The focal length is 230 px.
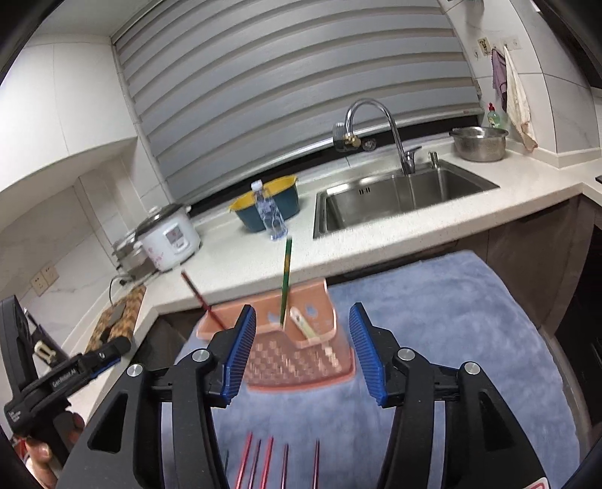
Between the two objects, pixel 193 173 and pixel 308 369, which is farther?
pixel 193 173

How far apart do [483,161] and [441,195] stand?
0.789 ft

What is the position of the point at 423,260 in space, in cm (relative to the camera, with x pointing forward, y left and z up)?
(44.5, -25.6, -1.5)

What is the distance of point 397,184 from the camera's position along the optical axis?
2.821 ft

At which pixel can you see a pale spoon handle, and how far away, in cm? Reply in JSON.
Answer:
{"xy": [303, 324], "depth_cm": 30.6}

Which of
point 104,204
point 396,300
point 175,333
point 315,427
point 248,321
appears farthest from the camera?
point 104,204

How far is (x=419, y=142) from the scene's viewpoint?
886 mm

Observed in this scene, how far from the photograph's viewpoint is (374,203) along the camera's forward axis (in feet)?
2.99

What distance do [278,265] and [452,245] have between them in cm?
41.6

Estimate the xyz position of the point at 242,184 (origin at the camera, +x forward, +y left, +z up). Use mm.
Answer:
(1095, 295, 340)

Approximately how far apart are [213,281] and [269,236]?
0.23 meters

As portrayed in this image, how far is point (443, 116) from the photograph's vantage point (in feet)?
2.59

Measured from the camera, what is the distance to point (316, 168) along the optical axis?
102.6 cm

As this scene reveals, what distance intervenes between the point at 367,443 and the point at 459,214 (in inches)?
19.21

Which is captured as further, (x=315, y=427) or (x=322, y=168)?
(x=322, y=168)

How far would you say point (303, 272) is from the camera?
51.7 cm

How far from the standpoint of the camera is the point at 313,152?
3.263 feet

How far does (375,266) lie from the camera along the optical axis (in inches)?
19.48
